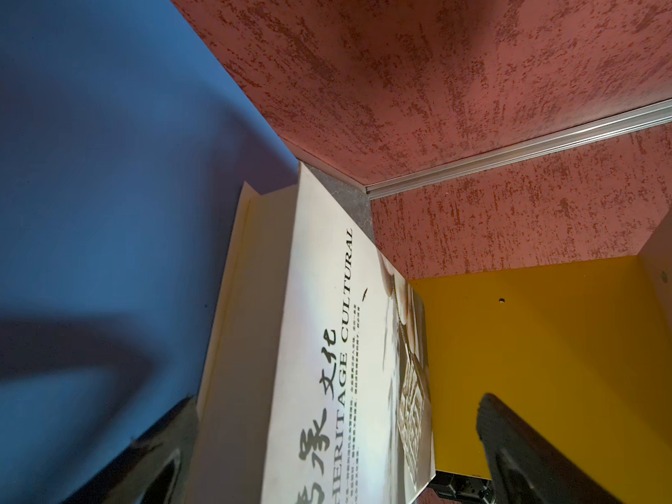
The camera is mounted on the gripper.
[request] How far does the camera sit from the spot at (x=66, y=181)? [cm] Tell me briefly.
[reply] Maybe 9.1 centimetres.
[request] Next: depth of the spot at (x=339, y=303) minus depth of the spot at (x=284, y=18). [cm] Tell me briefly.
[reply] Estimated -10.1 centimetres.
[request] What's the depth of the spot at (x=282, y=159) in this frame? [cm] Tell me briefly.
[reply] 19.8 centimetres or so.
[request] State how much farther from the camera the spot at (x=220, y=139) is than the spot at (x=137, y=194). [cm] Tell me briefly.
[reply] 4.1 centimetres behind.
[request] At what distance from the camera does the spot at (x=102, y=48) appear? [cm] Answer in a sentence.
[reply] Its depth is about 10.6 centimetres.
